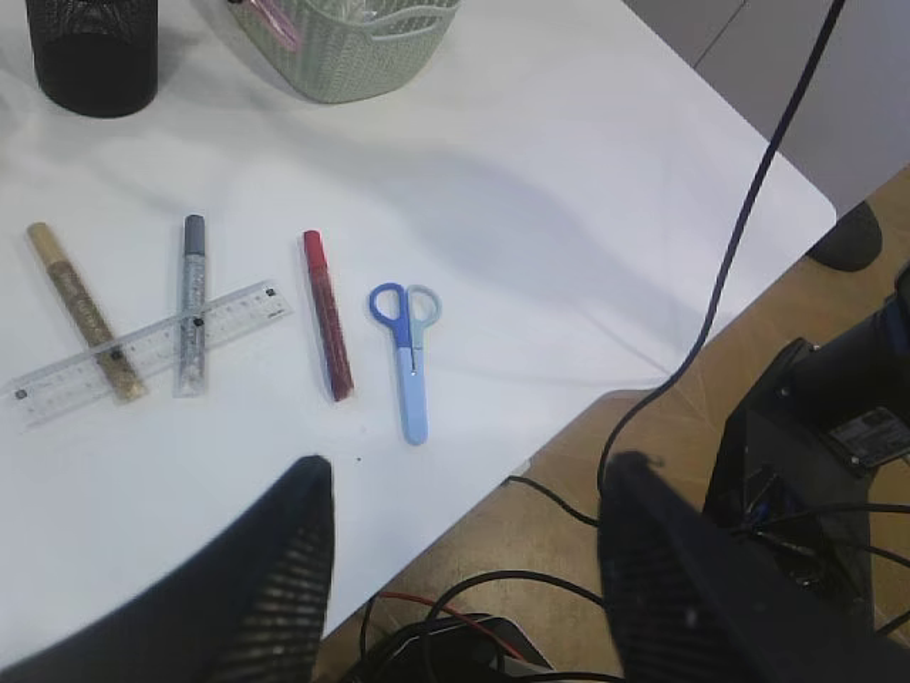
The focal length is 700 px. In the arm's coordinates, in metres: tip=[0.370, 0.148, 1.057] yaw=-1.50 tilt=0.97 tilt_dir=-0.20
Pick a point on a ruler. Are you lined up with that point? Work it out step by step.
Ruler: at (142, 357)
Where the gripper would land if it went straight down: (249, 666)
Offset right in the image ~ -0.087 m
Offset up in the image ~ 0.160 m
Image right, in the arm's axes = (cos(yaw), sin(yaw)) = (cos(-1.50), sin(-1.50)) = (0.071, -0.997)
Image up, in the arm's axes = (-sin(yaw), cos(yaw)) = (0.997, 0.071)
Move = offset right * image right + offset up * image up = -0.087 * (0.071, -0.997) + 0.160 * (0.997, 0.071) = (0.153, 0.098) m
Target = tip + move = (0.370, 0.148) + (0.153, 0.098) = (0.523, 0.246) m
Distance to move = sqrt(0.153**2 + 0.098**2) = 0.182 m
Lined up (within 0.02 m)? 0.182 >= 0.02, so no
